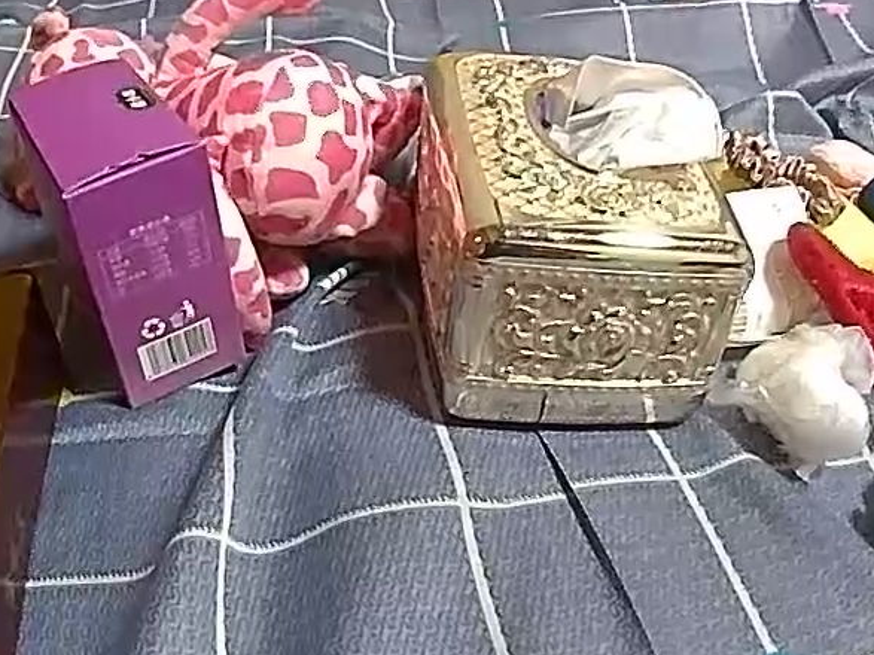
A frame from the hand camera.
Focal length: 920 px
[request] Direction check: does moving the upright purple cardboard box at (137, 237) to the ornate silver metal tissue box at (584, 267) mean going left or right in the image?
[reply] Right
[request] To place the pink-and-white spotted plush toy at the horizontal centre of the image, should we move it left or right?
[reply] Right
[request] Which way in the image, up or down, should the robot move the pink-and-white spotted plush toy to put it at the ornate silver metal tissue box at (584, 267)?
[reply] Down
[request] Is the upright purple cardboard box at (137, 237) wider than a width of 3 cm? Return a boolean.
[reply] True
[request] Where is the upright purple cardboard box at (137, 237) vertically in the frame compared to the pink-and-white spotted plush toy, up or down?
[reply] Down
